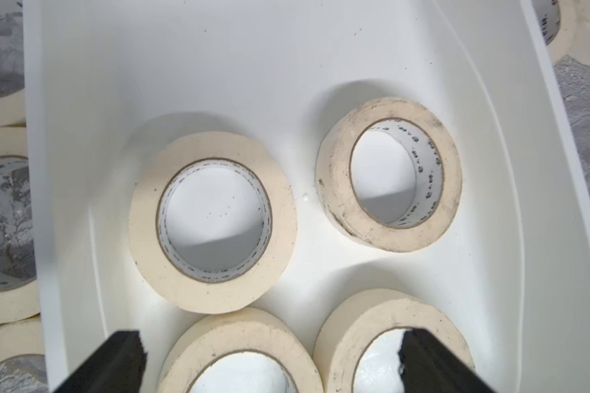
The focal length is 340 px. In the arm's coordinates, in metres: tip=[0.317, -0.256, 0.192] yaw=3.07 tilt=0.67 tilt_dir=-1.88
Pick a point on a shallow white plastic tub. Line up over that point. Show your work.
Shallow white plastic tub: at (267, 31)
Spot straight below the gripper: (234, 278)
Offset right in the picture ≈ 0.027 m
Offset up in the picture ≈ 0.191 m
Picture right, in the arm's axes = (cos(yaw), sin(yaw)) = (cos(3.07), sin(3.07)) = (-0.997, 0.072)
Picture up, in the arm's axes = (-sin(yaw), cos(yaw)) = (-0.072, -0.997)
Move = offset right × picture right + offset up × picture up = 0.027 × (-0.997, 0.072) + 0.191 × (-0.072, -0.997) = (-0.041, -0.188) m
Target = tip + move = (0.317, -0.256) + (-0.041, -0.188) = (0.276, -0.444) m
Length of the move = √((-0.041)² + (-0.188)²) = 0.192 m
Lined up before the move (within 0.02 m)? 0.192 ≥ 0.02, so no
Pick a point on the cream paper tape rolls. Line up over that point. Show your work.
Cream paper tape rolls: at (214, 297)
Spot straight below the gripper: (234, 278)
Offset right in the picture ≈ -0.013 m
Offset up in the picture ≈ -0.011 m
Picture right, in the arm's axes = (cos(yaw), sin(yaw)) = (cos(3.07), sin(3.07)) = (-0.997, 0.072)
Picture up, in the arm's axes = (-sin(yaw), cos(yaw)) = (-0.072, -0.997)
Move = offset right × picture right + offset up × picture up = -0.013 × (-0.997, 0.072) + (-0.011) × (-0.072, -0.997) = (0.014, 0.010) m
Target = tip + move = (0.317, -0.256) + (0.014, 0.010) = (0.331, -0.246) m
Length of the move = √(0.014² + 0.010²) = 0.017 m
Lined up before the move (within 0.02 m)? 0.017 < 0.02, so yes
